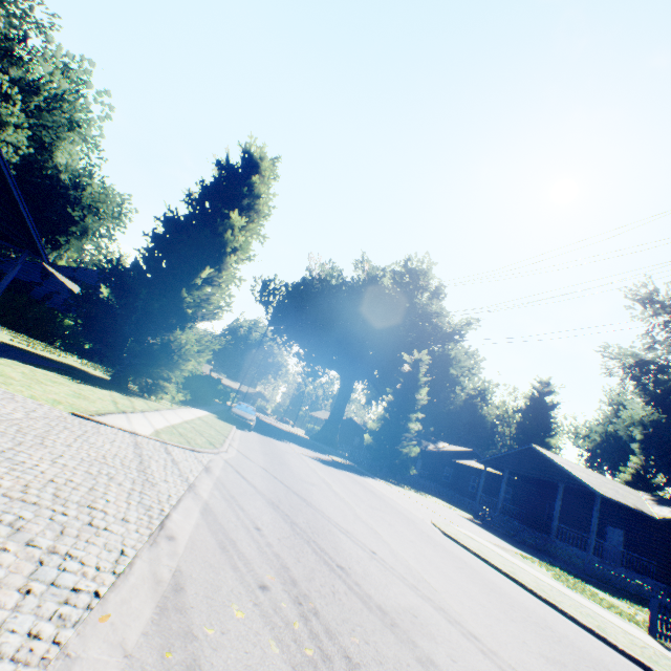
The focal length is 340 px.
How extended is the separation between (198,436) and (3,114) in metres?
25.1

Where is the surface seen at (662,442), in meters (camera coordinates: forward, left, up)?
(29.36, -28.58, -9.40)

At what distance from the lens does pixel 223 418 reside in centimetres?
2395

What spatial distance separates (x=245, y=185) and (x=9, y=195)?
11.6 meters

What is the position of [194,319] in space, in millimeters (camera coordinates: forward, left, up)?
(19781, 8314, 958)

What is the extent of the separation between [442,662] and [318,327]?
168 feet

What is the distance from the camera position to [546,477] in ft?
77.4

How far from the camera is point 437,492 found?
4050cm

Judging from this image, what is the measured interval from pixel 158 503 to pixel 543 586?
11.1 meters

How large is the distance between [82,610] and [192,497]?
3345mm

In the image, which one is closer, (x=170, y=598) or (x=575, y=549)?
(x=170, y=598)

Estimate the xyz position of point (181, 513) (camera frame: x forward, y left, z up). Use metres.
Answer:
(4.79, 2.19, -2.53)

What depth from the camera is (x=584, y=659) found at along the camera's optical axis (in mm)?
5527

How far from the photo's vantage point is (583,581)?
15195mm

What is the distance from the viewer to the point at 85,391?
39.9 ft

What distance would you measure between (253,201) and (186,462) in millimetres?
18760

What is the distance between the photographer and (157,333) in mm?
19656

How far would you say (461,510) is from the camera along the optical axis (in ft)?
105

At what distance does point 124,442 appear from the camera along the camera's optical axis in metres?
7.09

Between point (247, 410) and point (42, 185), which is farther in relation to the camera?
point (42, 185)

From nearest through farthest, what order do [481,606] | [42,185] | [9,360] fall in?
[481,606] < [9,360] < [42,185]

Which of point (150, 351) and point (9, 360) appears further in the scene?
point (150, 351)

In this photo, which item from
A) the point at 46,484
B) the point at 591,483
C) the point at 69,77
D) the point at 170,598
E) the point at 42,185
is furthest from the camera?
the point at 69,77
